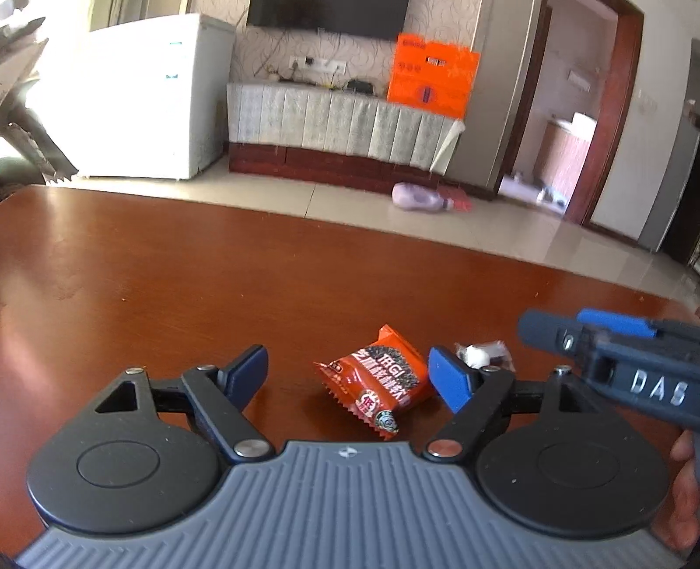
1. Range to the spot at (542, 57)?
I'd say 2496 mm.
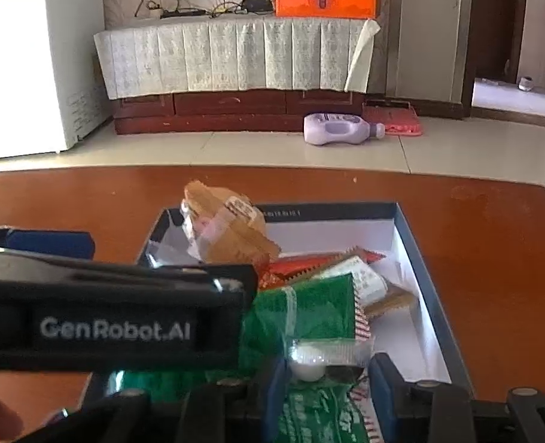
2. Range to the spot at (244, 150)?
I'd say 1799 mm.
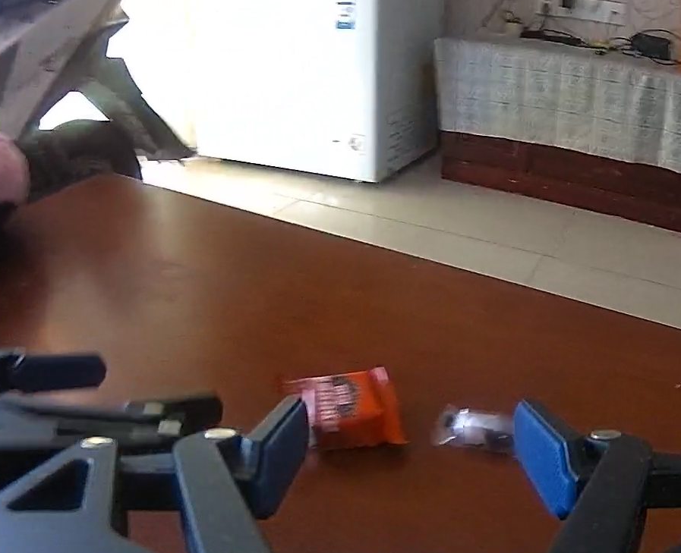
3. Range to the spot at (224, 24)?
I'd say 1970 mm.
